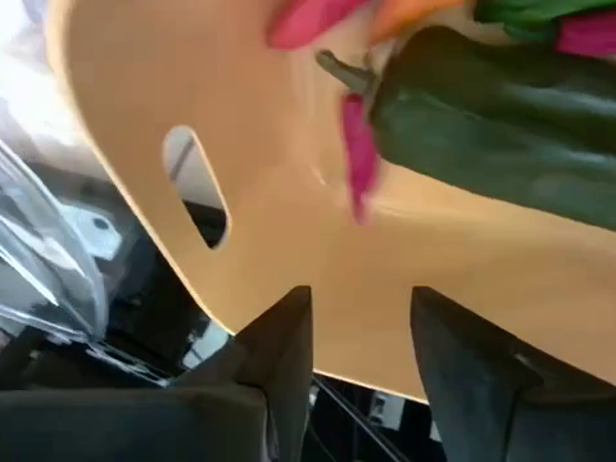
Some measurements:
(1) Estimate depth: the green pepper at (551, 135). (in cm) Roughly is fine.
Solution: About 11 cm.
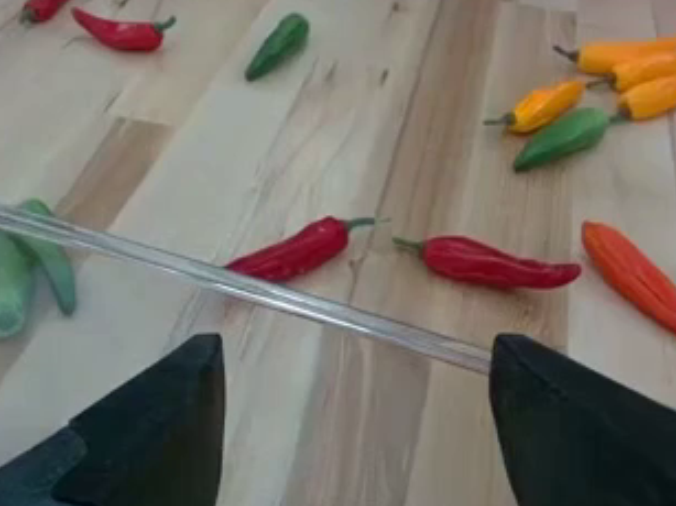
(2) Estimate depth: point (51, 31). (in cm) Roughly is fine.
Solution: About 38 cm.
